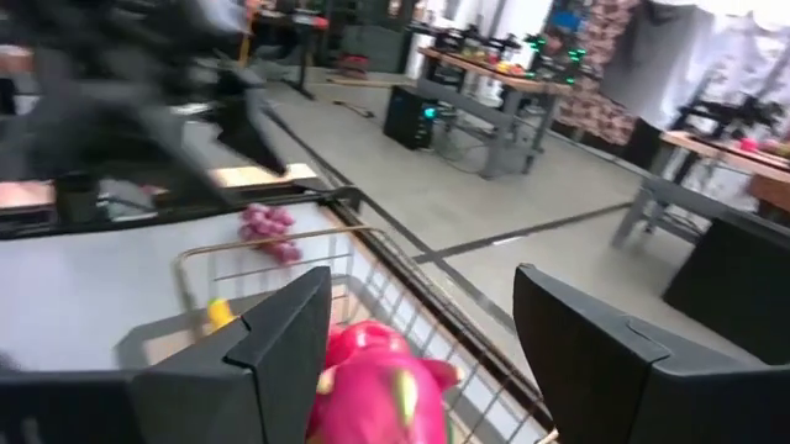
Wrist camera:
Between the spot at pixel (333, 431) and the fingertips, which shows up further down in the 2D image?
The spot at pixel (333, 431).
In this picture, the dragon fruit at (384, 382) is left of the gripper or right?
Left.
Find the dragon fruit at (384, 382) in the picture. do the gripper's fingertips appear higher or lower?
Higher.
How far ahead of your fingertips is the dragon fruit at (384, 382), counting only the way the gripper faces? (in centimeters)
10.5 cm.
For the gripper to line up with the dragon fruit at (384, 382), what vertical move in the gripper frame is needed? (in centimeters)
Down by 13.1 cm.
